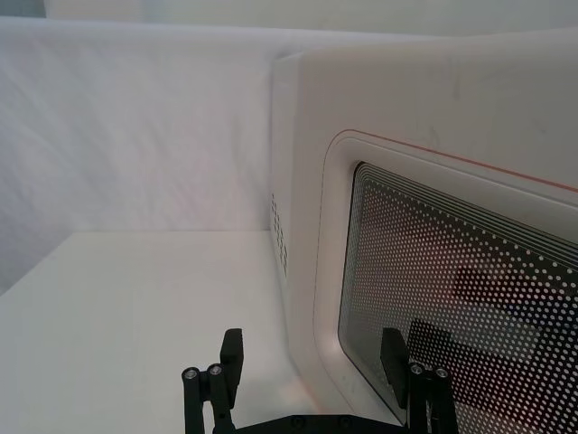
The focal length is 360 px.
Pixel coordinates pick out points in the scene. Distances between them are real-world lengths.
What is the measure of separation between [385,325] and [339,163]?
92 mm

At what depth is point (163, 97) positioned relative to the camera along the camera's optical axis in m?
0.483

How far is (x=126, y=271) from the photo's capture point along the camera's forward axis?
1.486ft

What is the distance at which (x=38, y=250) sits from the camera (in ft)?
1.834

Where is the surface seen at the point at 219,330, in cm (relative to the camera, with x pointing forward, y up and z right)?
(36.3, -11.5, -7.4)

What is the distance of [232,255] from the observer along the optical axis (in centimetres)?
50.0

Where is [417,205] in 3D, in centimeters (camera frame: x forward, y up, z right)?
(15.5, 0.5, 5.5)

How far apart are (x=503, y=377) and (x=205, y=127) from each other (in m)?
0.463

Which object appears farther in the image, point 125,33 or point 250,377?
point 125,33

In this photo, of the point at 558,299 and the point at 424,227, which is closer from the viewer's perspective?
the point at 558,299

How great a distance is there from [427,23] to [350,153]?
53.2cm

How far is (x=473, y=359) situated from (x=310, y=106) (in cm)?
15.8

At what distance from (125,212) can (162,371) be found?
12.20 inches

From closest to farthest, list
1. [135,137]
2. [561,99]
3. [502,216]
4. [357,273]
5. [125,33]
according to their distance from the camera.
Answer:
[561,99] < [502,216] < [357,273] < [125,33] < [135,137]

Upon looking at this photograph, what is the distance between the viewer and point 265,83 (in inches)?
19.08

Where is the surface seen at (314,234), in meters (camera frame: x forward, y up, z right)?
(0.239, -0.012, 0.015)

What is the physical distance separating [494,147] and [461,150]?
1.3 centimetres

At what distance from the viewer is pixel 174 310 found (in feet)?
1.273

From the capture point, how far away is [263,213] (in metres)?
0.566

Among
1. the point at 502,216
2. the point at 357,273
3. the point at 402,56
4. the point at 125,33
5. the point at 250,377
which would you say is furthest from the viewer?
the point at 125,33

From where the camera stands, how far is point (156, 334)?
35.2 centimetres

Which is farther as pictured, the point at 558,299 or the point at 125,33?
the point at 125,33

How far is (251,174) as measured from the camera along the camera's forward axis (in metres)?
0.538
